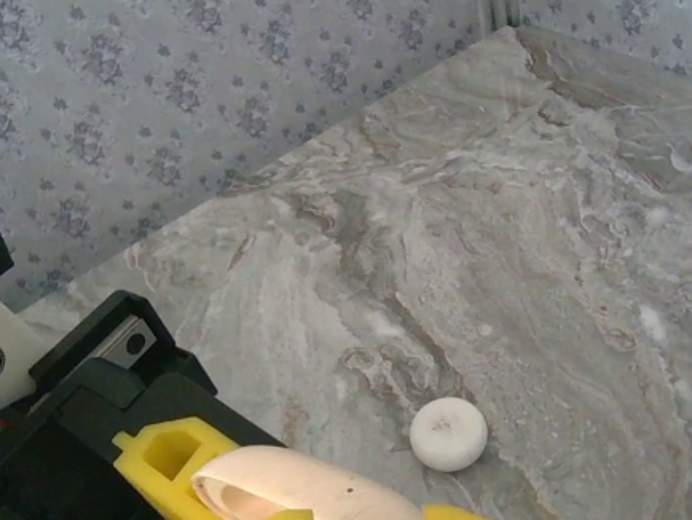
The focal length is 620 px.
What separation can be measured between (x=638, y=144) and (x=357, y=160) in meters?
0.274

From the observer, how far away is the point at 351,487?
0.107 meters

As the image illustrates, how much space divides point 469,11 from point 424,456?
63.6 centimetres

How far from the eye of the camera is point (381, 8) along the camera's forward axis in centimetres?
76.0

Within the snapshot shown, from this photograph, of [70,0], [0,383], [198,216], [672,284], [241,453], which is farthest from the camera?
[198,216]

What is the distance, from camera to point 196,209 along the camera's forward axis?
2.267 ft

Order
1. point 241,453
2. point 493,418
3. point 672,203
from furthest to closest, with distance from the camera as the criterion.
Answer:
point 672,203, point 493,418, point 241,453

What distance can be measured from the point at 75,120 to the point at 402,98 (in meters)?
0.356

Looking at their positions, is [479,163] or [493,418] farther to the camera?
[479,163]

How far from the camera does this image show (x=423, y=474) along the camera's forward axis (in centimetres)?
38.9

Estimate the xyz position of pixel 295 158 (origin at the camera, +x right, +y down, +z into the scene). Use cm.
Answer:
(-5.6, -11.2, 71.0)

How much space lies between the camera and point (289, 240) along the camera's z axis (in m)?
0.606

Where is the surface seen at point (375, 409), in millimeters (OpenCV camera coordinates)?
(21, 106, 435)

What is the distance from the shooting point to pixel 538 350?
432 millimetres

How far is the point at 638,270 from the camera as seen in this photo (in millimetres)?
457

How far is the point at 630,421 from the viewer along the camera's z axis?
1.227 feet

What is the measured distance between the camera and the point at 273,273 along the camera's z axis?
1.892 ft

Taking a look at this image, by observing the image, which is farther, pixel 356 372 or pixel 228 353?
pixel 228 353

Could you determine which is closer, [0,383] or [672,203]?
[0,383]

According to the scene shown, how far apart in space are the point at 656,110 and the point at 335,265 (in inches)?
13.26

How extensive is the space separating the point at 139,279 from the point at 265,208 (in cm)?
14.6

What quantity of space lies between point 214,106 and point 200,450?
0.624 meters

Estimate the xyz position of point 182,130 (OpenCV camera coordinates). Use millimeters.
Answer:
(-181, -143, 707)
